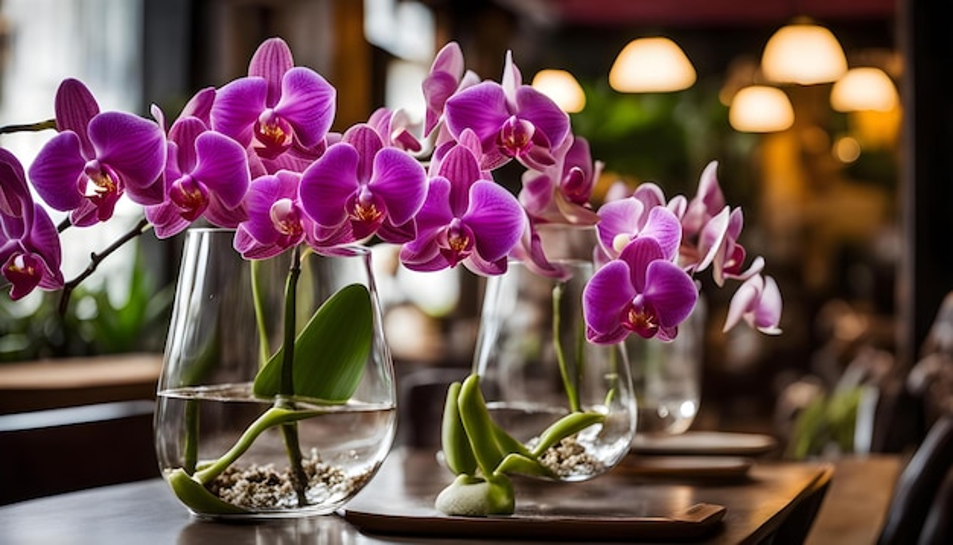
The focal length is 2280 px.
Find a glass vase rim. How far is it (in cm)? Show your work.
Pixel: (321, 251)
Opposite edges: (186, 229), (370, 254)
Size in the image = √((370 - 186)² + (254 - 229)²) = 186 px
Physical size ≈ 14.6 cm
Distance = focal length · physical size / size in the image = 2280 · 14.6 / 186 = 179.0 cm
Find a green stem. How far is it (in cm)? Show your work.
Pixel: (290, 378)
Opposite edges: (293, 250), (299, 503)
Size in the image = √((299 - 293)² + (503 - 250)²) = 253 px
Physical size ≈ 19.3 cm
Distance = focal length · physical size / size in the image = 2280 · 19.3 / 253 = 173.9 cm
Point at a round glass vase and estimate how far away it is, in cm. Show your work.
Pixel: (265, 390)
Opposite edges: (268, 515), (277, 256)
Size in the image = √((277 - 268)² + (515 - 256)²) = 259 px
Physical size ≈ 20.0 cm
Distance = focal length · physical size / size in the image = 2280 · 20.0 / 259 = 176.1 cm
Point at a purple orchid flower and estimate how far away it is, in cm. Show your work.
Pixel: (98, 159)
Opposite edges: (49, 140), (162, 186)
Size in the image = √((162 - 49)² + (186 - 140)²) = 122 px
Physical size ≈ 8.8 cm
Distance = focal length · physical size / size in the image = 2280 · 8.8 / 122 = 164.5 cm
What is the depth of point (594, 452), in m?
1.942
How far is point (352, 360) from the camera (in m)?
1.764
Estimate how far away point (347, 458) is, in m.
1.763
